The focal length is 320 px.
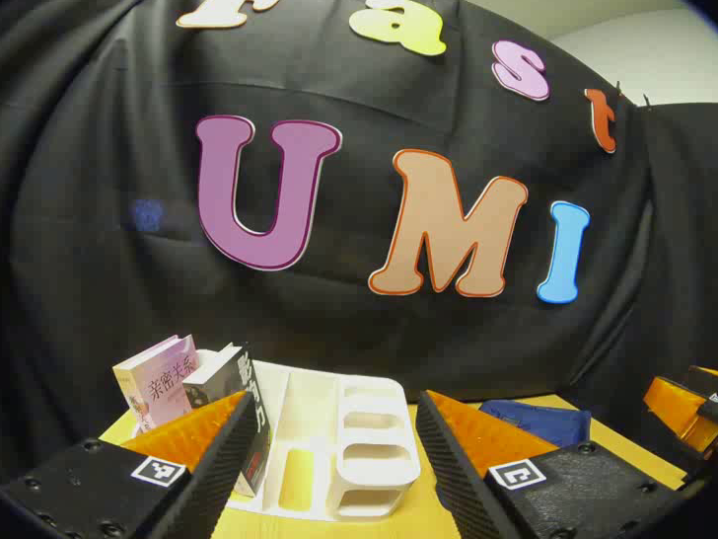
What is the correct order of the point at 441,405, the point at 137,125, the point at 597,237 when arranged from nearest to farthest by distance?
the point at 441,405 → the point at 137,125 → the point at 597,237

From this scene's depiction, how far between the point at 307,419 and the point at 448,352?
0.37 m

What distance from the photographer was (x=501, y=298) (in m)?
0.68

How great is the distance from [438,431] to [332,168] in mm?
521

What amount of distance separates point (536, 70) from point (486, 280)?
22.15 inches

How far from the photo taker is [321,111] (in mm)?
515

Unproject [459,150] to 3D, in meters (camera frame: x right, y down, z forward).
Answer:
(0.199, -0.262, 0.556)

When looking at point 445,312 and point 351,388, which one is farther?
point 445,312

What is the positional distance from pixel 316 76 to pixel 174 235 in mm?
452

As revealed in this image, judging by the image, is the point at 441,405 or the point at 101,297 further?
the point at 101,297

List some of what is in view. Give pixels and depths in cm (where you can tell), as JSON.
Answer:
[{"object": "schoolbag", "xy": [537, 420], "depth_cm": 50.7}, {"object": "white bookshelf", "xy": [341, 452]}]

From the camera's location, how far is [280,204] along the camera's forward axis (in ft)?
1.79

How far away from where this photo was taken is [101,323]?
49.5cm

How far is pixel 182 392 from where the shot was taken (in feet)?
1.19

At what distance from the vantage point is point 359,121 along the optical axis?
52.8cm

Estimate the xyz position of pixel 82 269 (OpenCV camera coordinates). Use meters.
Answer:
(-0.554, 0.004, 0.453)

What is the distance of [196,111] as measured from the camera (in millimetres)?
482

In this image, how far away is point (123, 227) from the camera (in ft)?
1.66
